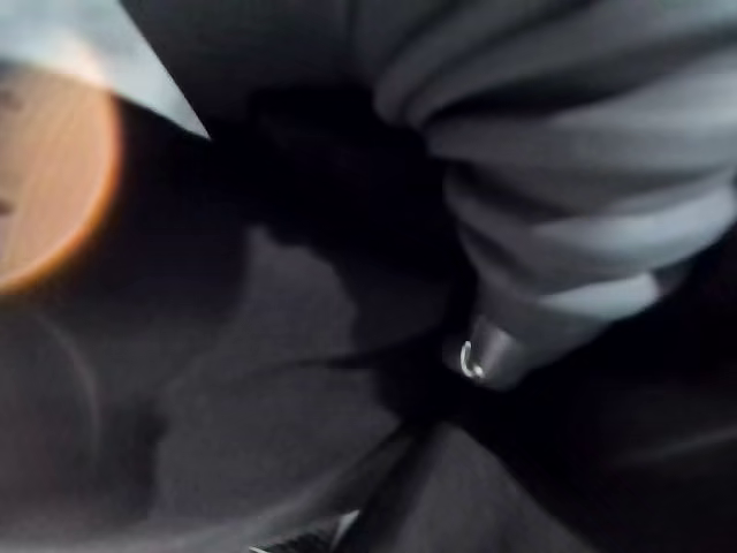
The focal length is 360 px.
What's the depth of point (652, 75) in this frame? Approximately 4.2 centimeters.
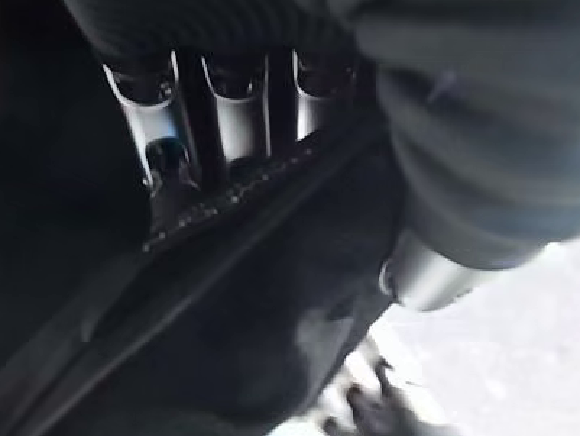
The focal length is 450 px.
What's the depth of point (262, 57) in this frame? Approximately 8.9 centimeters.
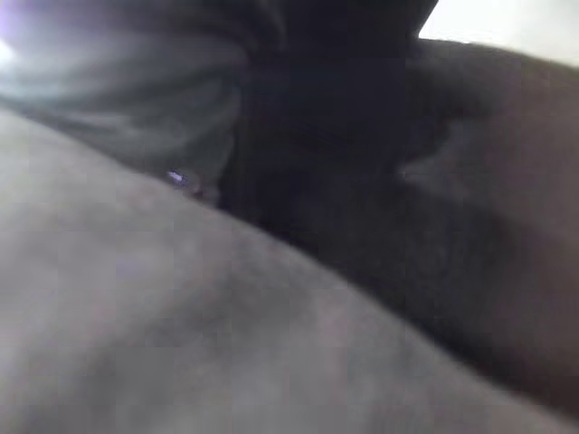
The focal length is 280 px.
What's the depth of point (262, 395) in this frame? Approximately 6.3 centimeters.
